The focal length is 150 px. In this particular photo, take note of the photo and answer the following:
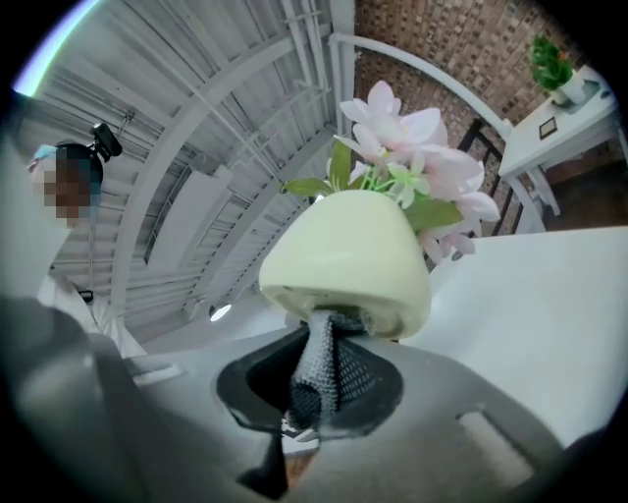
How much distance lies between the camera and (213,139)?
1.250 metres

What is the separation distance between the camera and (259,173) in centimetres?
224.1

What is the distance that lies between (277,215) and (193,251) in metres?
2.307

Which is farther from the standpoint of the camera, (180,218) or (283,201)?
(283,201)

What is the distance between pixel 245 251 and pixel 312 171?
8.982ft

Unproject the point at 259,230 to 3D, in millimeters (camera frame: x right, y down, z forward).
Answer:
(-1420, -555, 3611)

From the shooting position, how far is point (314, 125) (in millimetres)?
2228

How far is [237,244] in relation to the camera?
8.967 feet

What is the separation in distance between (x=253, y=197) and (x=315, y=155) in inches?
56.26

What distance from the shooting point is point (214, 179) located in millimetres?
1354

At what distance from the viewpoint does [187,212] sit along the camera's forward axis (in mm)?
1346

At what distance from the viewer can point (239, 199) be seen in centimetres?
234.3

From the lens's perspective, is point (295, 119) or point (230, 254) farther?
point (230, 254)

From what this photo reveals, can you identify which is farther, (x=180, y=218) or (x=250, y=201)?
(x=250, y=201)

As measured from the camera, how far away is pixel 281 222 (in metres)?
4.257

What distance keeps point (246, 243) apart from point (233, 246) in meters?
0.884

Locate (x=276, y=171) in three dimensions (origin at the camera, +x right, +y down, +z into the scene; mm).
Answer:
(-730, -1509, 2518)

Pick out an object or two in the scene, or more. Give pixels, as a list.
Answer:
- grey mesh cloth [329,372]
